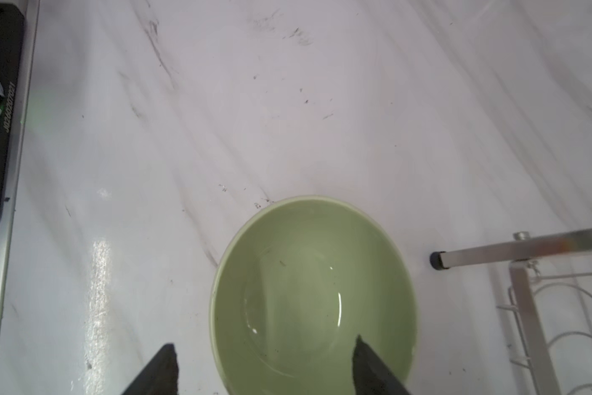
(1) sideways move needed to align with the dish rack at (591, 304)? (in centimetres) Tell me briefly.
Solution: Should be 32.5 centimetres right.
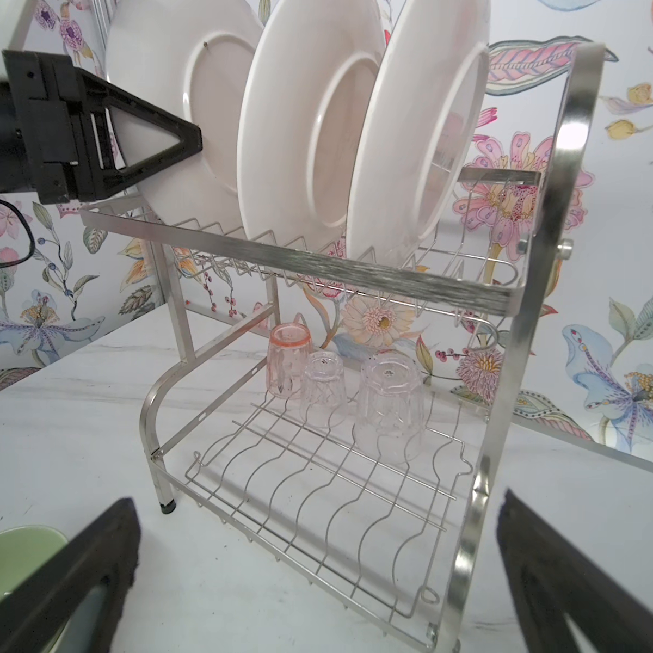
(2) sideways move needed to align with the dish rack at (373, 527)? (in centimetres) Tell me briefly.
Solution: Should be 6.9 centimetres right.
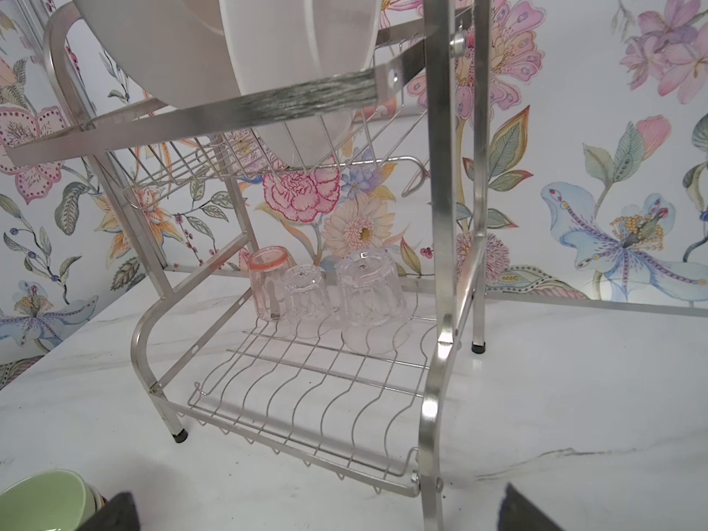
(3) sideways move needed to align with the green bowl at (19, 526)? (in centimetres) Tell me briefly.
Solution: Should be 26.2 centimetres left.
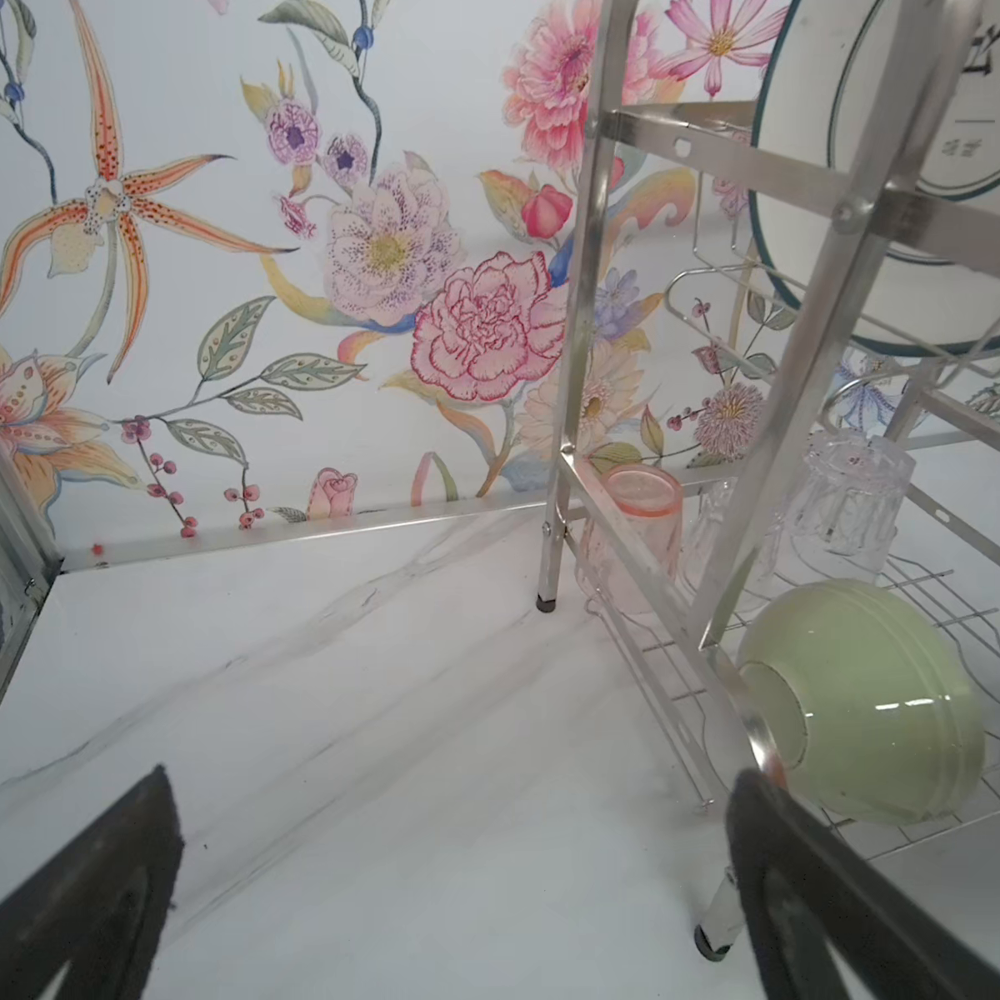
(4) sideways move needed to align with the green bowl at (858, 682)? (in centimetres) Tell me briefly.
Solution: Should be 18.9 centimetres right.
